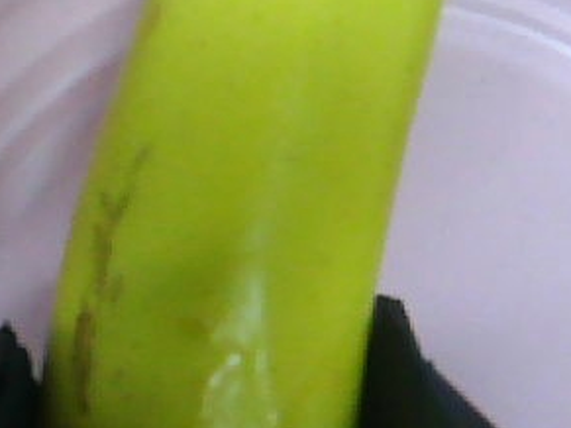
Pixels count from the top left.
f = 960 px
Input: How far apart, point to point, are the point at (144,32) and the point at (261,324) in cm?
Output: 4.2 centimetres
Input: The point at (454,362) nearer to the lens than the point at (297,93)? True or false?
Output: False
Input: If I drew a straight line from the point at (138,2) to the point at (297,93), how long would it be in cm?
Output: 4.7 centimetres
Input: When you look at this photo, can you tell me which of the two, the point at (261,324) or the point at (138,2), is positioned farther away from the camera that took it?
Output: The point at (138,2)
Input: Seen from the camera, which is farther off, the point at (144,32) or the point at (495,356)?
Output: The point at (495,356)
Input: What's the depth to the point at (73,201) in cm?
Output: 14.9 centimetres
